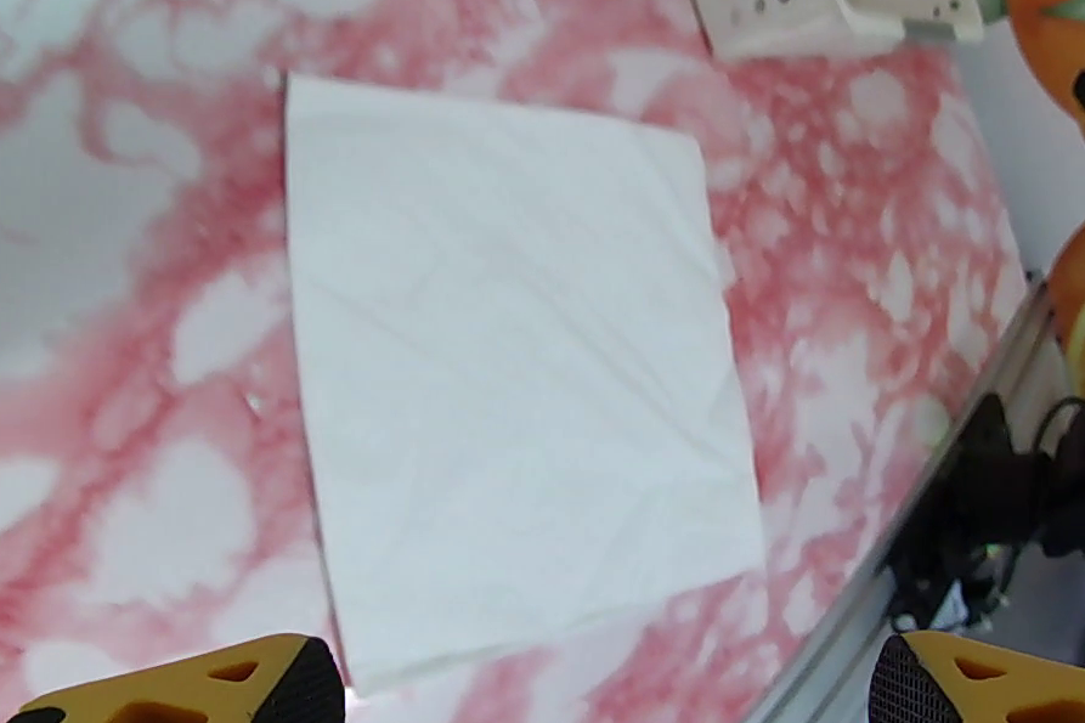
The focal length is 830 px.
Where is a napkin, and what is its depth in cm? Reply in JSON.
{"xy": [529, 435], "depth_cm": 28.9}
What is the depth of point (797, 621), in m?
0.376
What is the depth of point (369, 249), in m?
0.261
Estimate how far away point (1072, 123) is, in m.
0.645
